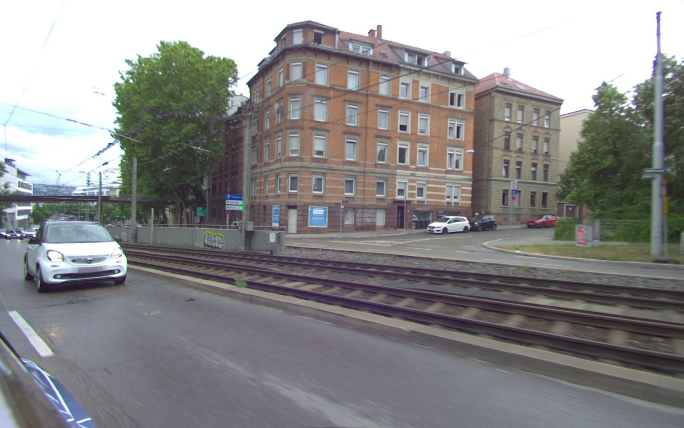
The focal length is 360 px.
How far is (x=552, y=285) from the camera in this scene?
8.54m

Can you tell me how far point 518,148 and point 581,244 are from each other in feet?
90.2

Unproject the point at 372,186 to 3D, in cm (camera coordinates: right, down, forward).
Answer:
(362, -258, 3562)

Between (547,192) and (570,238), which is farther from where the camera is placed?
(547,192)

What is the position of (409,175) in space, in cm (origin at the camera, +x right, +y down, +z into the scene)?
(755, -374, 3696)

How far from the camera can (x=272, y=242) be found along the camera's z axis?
58.0 ft

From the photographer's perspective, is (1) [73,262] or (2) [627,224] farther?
(2) [627,224]

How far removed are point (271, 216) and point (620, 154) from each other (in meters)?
28.4

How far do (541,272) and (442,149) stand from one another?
3015 cm

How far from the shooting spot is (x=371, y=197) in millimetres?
35489

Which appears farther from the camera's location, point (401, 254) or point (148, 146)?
point (148, 146)

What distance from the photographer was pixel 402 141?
36776mm

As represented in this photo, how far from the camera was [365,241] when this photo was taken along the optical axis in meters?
26.3

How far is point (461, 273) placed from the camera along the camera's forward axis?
997 cm

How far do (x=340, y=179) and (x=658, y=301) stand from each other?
28.3 meters

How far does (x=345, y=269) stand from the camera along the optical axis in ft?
40.9

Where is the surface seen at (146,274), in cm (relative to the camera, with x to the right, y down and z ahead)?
(-532, 169, 996)

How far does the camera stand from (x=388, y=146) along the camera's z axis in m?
36.3

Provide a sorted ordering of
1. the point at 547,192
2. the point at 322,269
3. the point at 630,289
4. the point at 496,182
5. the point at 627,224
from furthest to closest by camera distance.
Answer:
1. the point at 547,192
2. the point at 496,182
3. the point at 627,224
4. the point at 322,269
5. the point at 630,289

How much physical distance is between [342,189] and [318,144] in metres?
4.79

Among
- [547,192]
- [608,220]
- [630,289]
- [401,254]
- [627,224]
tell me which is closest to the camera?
[630,289]

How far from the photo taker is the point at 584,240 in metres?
18.6

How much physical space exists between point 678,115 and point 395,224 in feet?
74.8
